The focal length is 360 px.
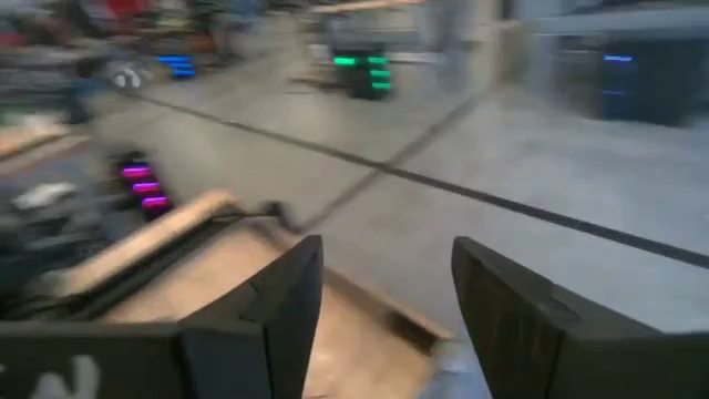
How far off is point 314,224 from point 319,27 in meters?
2.575

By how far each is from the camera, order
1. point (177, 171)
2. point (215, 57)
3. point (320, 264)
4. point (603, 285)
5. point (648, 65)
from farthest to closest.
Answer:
point (215, 57) → point (177, 171) → point (648, 65) → point (603, 285) → point (320, 264)

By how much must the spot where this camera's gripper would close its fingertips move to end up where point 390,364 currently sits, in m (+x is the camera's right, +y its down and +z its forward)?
(0.029, 0.162, 0.283)

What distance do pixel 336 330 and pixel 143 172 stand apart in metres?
2.370

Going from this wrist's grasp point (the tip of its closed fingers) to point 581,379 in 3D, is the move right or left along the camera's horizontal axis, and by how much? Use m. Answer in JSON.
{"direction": "right", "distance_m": 0.025}

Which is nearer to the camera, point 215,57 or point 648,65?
point 648,65

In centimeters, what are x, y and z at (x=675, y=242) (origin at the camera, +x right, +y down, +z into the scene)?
(133.2, 18.0, 147.9)

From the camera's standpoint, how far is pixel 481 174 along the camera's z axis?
7.108ft

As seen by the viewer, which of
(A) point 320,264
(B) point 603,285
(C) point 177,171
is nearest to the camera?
(A) point 320,264

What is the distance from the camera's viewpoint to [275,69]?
5.118 m

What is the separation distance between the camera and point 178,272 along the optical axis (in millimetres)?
609

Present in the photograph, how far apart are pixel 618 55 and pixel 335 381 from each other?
270.9 cm

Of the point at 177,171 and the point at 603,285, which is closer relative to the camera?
the point at 603,285

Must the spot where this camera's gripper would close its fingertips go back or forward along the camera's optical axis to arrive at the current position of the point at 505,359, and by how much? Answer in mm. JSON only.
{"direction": "back", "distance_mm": 31}

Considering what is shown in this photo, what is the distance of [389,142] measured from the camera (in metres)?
2.765

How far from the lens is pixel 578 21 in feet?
7.937

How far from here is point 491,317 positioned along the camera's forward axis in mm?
83

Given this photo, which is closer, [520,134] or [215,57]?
[520,134]

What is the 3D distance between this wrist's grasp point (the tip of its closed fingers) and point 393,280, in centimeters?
157.4

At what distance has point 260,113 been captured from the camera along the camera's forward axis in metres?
3.946

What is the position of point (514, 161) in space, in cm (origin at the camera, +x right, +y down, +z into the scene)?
(98.7, -23.1, 221.2)

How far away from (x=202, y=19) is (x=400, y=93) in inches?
126.43

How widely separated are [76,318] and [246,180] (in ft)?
7.394

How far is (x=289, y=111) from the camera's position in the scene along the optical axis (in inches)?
151.03

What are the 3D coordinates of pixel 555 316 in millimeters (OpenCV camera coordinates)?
(35, 21, 63)

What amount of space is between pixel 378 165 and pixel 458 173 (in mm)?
562

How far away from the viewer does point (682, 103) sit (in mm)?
2124
